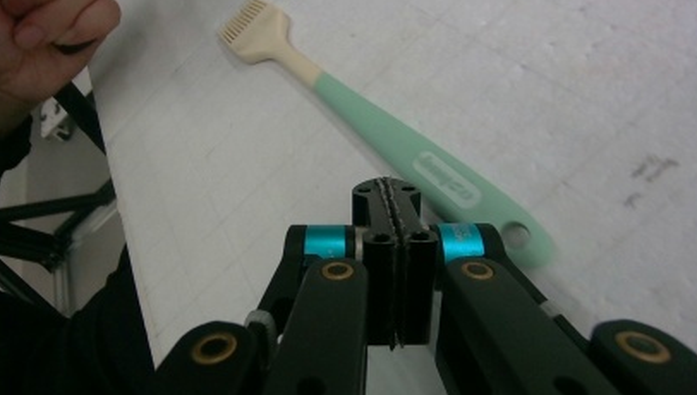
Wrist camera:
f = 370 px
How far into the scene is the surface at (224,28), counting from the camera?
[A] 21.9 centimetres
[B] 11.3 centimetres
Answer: [A]
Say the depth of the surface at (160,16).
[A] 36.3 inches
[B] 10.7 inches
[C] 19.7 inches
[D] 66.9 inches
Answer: [B]
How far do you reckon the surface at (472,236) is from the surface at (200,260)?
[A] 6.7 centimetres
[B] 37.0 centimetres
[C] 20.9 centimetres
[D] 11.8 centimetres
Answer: [D]
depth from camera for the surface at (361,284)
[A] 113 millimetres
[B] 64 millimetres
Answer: [B]
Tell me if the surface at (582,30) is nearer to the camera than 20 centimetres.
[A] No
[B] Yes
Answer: [B]
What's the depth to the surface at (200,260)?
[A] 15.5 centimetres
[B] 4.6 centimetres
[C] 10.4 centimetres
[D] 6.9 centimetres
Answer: [A]
